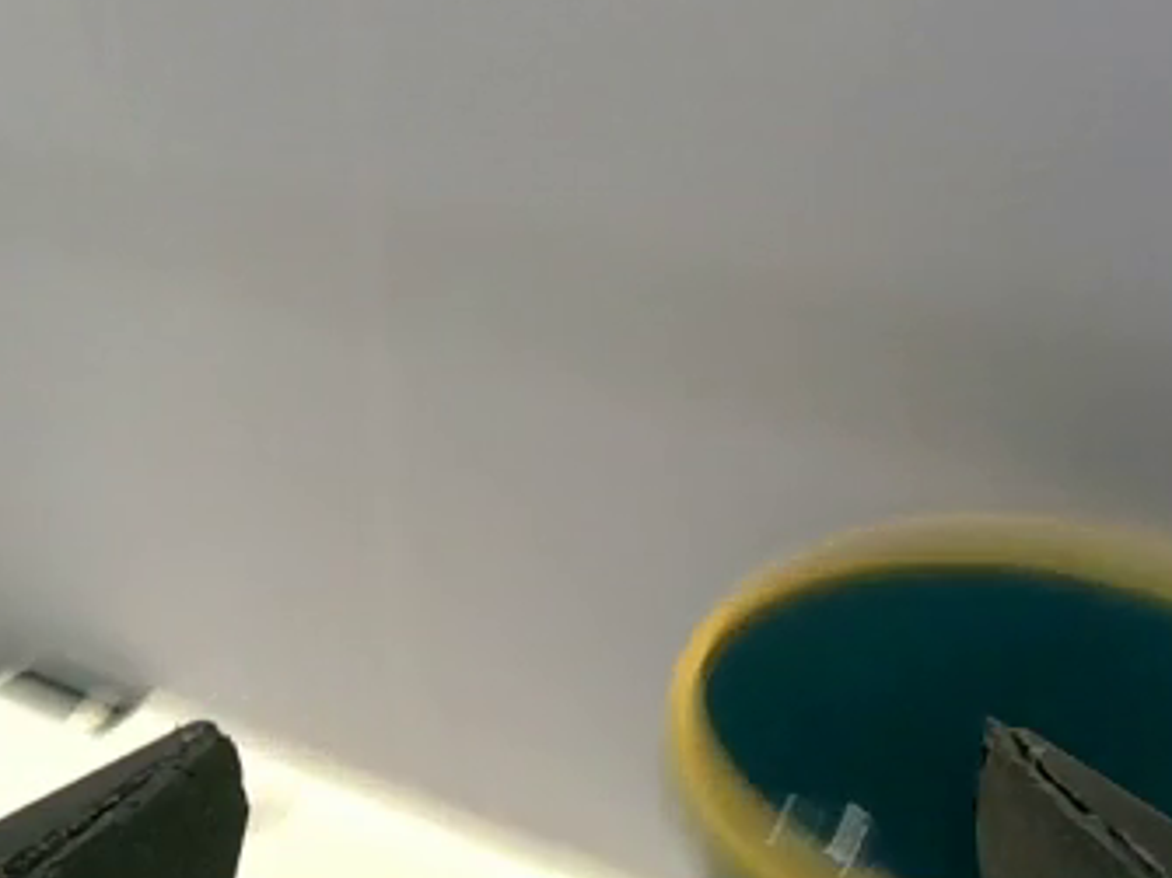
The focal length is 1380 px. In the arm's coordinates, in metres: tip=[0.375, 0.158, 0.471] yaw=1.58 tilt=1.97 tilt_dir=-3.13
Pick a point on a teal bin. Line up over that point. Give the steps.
Teal bin: at (841, 690)
Spot straight below the gripper: below the image
Gap right in the image ≈ 0.079 m
Gap up in the image ≈ 0.362 m
Image right, in the arm's axes = (cos(yaw), sin(yaw)) = (cos(1.58), sin(1.58)) = (-0.009, 1.000)
Image up, in the arm's axes = (-sin(yaw), cos(yaw)) = (-1.000, -0.009)
Move = gap right · image right + gap up · image up = 0.079 · (-0.009, 1.000) + 0.362 · (-1.000, -0.009) = (-0.363, 0.076) m
New position = tip + move = (0.375, 0.158) + (-0.363, 0.076) = (0.012, 0.234) m
Distance to move = √((-0.363)² + 0.076²) = 0.371 m
Lined up already (within 0.02 m)? 0.371 ≥ 0.02, so no
